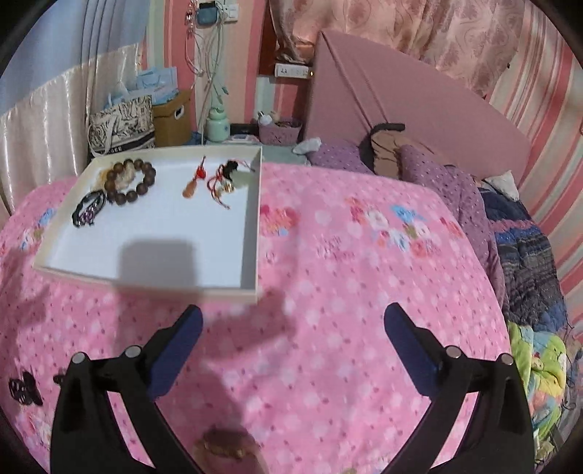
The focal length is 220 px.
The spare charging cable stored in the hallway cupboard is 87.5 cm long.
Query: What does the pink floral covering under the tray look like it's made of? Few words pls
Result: Fabric, probably bedding cloth
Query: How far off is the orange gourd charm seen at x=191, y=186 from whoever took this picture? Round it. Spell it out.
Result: thirty centimetres
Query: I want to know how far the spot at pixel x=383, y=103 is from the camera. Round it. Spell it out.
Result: eighty-two centimetres
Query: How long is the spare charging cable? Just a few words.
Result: 87.5 cm
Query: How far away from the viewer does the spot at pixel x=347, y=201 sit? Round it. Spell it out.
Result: thirty-one centimetres
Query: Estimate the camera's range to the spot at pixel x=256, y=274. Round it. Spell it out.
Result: twenty centimetres
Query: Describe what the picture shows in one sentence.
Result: A white tray holding beaded bracelets and small charms sits on a pink floral bed cover, with dark gripper fingers in the foreground and bags and other clutter along the far edge.
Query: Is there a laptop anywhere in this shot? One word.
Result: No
